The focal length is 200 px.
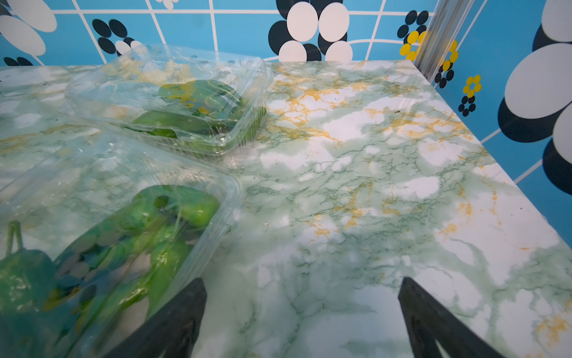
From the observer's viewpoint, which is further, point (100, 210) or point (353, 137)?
point (353, 137)

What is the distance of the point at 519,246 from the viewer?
176 mm

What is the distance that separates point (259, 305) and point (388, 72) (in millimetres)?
401

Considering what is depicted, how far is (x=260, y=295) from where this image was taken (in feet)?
0.49

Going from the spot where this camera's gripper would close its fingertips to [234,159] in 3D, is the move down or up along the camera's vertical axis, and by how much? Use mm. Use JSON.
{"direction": "up", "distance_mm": 67}

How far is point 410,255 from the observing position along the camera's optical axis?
0.552ft

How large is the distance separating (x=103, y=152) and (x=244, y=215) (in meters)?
0.19

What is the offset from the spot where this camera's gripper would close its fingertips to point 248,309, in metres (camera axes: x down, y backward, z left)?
(0.039, -0.047, 0.035)

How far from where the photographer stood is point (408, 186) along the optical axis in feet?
0.70

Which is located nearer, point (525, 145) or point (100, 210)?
point (100, 210)

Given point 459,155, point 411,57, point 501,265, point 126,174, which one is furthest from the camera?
point 411,57

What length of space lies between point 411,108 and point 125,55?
0.50m

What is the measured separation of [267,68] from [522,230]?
0.39 m

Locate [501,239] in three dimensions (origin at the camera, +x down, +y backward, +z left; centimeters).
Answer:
(5.4, -17.9, -18.4)

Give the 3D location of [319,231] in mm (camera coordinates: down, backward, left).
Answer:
(47, -179, -20)

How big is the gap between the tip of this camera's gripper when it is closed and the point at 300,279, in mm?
65

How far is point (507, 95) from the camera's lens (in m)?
0.29

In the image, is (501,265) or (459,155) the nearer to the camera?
(501,265)

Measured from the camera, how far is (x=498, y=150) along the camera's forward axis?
29.8cm

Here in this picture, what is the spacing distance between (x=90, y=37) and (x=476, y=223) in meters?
0.62

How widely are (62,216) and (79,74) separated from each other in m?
0.28

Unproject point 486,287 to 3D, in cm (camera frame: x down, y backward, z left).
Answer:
(8.1, -15.4, -14.7)

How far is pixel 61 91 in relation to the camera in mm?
299

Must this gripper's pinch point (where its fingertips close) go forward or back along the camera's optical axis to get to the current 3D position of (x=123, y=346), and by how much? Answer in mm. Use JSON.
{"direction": "back", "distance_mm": 38}

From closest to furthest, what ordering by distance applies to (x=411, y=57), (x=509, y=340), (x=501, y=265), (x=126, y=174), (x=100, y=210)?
(x=509, y=340)
(x=501, y=265)
(x=100, y=210)
(x=126, y=174)
(x=411, y=57)

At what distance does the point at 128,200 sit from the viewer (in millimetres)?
192

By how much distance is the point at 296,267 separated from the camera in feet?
0.53
